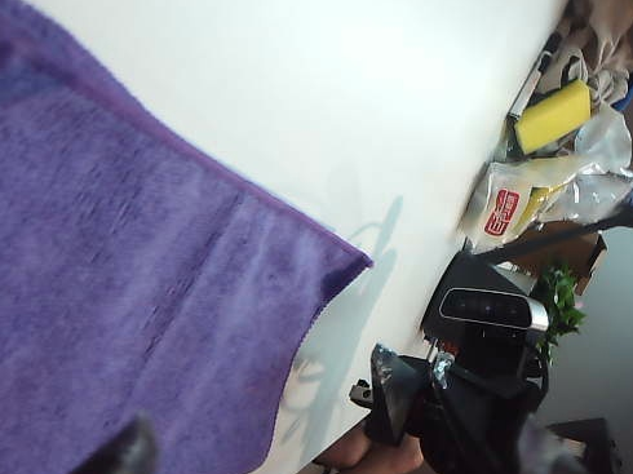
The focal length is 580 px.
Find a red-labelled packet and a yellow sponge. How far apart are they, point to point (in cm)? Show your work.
Red-labelled packet: at (505, 209), depth ≈ 77.9 cm
Yellow sponge: at (553, 115), depth ≈ 78.8 cm
Offset across the image ≈ 14.3 cm
Depth offset = 78.8 - 77.9 = 0.9 cm
Distance = sqrt(offset across the image^2 + depth offset^2) = sqrt(14.3^2 + 0.9^2) = 14.3 cm
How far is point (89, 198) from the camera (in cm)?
15.2
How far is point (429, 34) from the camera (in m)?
0.357
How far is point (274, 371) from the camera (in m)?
0.344
